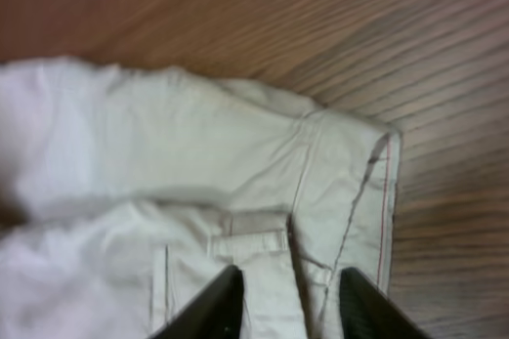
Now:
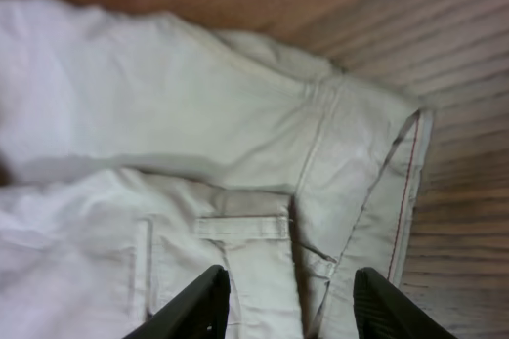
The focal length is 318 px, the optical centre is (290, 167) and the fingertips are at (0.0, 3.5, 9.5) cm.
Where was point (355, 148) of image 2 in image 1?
[338, 169]
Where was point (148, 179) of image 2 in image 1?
[164, 208]
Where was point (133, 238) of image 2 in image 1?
[151, 263]
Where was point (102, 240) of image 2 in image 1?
[122, 267]
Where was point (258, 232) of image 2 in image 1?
[261, 246]
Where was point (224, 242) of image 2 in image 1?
[233, 258]
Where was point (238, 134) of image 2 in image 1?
[240, 165]
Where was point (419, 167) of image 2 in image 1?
[394, 181]
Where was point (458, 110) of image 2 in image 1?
[421, 132]
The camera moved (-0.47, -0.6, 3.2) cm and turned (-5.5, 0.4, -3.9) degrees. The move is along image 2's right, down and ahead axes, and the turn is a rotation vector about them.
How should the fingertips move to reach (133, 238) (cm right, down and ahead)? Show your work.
Same point in image 1: (151, 263)
Lens distortion: small
Corrected for the turn = (151, 263) rotated by (5.5, -0.4, 3.9) degrees = (146, 221)
Shift in y = 221 - 238 = -17 px
Pixels from centre = 221 - 167 = 54 px
Depth = (focal length * move down - pixels from centre * move ahead) / shift = (318 * (-0.6) - 54 * 3.2) / (-17) = (-190.8 - 172.8) / (-17) = -363.6 / (-17) = 21.4 cm
Right of the camera = (x - centre x) * depth / focal length = (133 - 290) * 21.4 / 318 = -10.6 cm
Down from the camera = (y - centre y) * depth / focal length = (238 - 167) * 21.4 / 318 = 4.8 cm
From the fingertips = (right, down, depth) - fingertips = (-10.6, 4.8, 21.4) - (0.0, 3.5, 9.5) = (-10.6, 1.3, 11.9) cm
Between the fingers? no
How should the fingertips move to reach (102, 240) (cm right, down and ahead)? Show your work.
Same point in image 1: (122, 267)
Lens distortion: small
Corrected for the turn = (122, 267) rotated by (5.5, -0.4, 3.9) degrees = (118, 223)
Shift in y = 223 - 240 = -17 px
Pixels from centre = 223 - 167 = 56 px
Depth = (focal length * move down - pixels from centre * move ahead) / shift = (318 * (-0.6) - 56 * 3.2) / (-17) = (-190.8 - 179.2) / (-17) = -370 / (-17) = 21.8 cm
Right of the camera = (x - centre x) * depth / focal length = (102 - 290) * 21.8 / 318 = -12.9 cm
Down from the camera = (y - centre y) * depth / focal length = (240 - 167) * 21.8 / 318 = 5.0 cm
From the fingertips = (right, down, depth) - fingertips = (-12.9, 5.0, 21.8) - (0.0, 3.5, 9.5) = (-12.9, 1.5, 12.3) cm
Between the fingers? no
